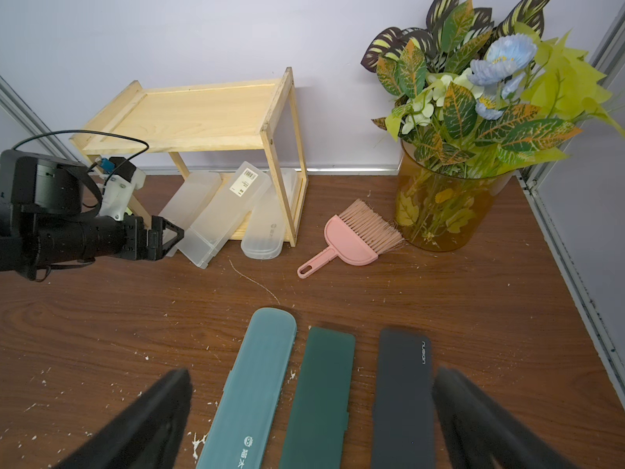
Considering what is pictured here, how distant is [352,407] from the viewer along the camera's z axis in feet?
1.155

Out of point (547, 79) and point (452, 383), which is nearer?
point (452, 383)

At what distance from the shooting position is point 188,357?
41.2cm

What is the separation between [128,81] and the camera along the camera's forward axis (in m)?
0.544

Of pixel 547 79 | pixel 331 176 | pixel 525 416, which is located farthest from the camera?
pixel 331 176

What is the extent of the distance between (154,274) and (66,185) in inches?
9.82

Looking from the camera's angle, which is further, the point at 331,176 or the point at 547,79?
the point at 331,176

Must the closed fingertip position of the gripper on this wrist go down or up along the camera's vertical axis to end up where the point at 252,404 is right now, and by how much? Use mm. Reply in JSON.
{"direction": "down", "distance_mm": 163}

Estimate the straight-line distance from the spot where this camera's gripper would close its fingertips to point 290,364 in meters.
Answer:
0.327

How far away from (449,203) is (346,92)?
283 mm

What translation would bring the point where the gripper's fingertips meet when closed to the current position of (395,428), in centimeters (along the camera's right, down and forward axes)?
(10.1, 16.4, 22.0)

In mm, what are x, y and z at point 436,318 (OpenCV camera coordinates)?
(190, 121, 414)

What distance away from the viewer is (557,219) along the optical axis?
50.7cm

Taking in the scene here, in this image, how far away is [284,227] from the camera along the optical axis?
49.8cm

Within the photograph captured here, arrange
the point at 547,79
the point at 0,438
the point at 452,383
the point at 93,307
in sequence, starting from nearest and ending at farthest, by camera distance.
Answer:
the point at 452,383, the point at 547,79, the point at 0,438, the point at 93,307

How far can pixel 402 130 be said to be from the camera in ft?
1.181

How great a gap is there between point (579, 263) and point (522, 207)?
0.123 metres

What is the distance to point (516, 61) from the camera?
296 mm

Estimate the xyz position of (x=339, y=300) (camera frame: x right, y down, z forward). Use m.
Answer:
(0.045, 0.104, 0.445)

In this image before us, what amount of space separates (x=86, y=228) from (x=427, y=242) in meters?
0.530

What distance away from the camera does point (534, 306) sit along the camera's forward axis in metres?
0.411

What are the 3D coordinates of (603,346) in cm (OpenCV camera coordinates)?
(40.3, 14.6, 38.0)

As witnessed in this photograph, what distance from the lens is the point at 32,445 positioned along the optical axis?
359 millimetres

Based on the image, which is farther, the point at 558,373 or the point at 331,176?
the point at 331,176

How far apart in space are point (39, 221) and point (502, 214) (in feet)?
2.385

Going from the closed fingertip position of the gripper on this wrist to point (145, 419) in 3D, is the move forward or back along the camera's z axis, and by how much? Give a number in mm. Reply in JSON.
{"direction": "back", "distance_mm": 23}

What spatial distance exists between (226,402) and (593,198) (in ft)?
2.090
